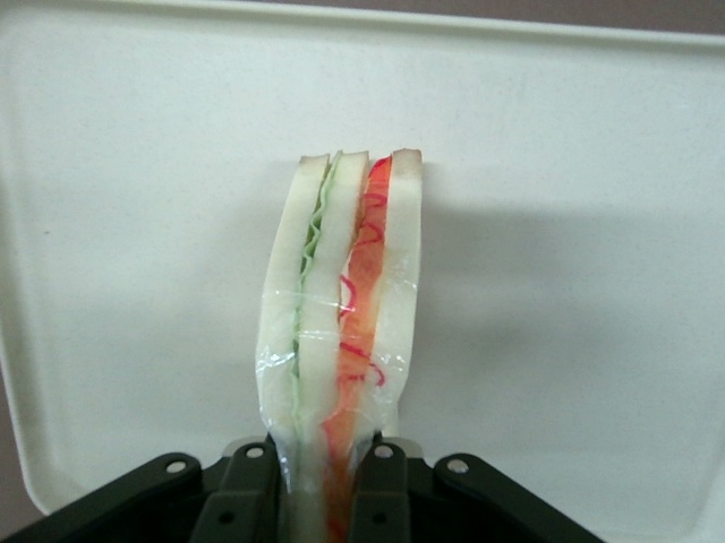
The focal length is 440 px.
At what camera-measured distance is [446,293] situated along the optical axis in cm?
20.7

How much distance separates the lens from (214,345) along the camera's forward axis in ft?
0.72

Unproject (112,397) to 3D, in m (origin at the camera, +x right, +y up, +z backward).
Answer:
(-0.134, -0.064, -0.231)

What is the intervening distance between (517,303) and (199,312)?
0.15 meters

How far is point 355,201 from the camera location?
148 millimetres

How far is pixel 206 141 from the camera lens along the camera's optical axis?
19.1 cm

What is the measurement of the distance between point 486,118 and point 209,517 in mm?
172

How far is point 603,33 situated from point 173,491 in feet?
0.70

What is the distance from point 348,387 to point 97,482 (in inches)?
8.44

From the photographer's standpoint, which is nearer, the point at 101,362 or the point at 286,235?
the point at 286,235

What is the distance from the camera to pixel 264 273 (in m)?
0.21

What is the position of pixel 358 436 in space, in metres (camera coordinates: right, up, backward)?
(-0.002, -0.042, -0.115)

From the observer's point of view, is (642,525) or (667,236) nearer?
(667,236)

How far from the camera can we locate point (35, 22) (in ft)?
0.59

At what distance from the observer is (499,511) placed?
0.09 metres

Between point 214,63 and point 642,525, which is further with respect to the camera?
point 642,525

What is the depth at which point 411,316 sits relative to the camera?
0.13 m

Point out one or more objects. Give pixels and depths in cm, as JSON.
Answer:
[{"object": "tray", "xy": [566, 227], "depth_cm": 19.7}, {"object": "sandwich", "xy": [340, 304], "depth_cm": 12.6}]
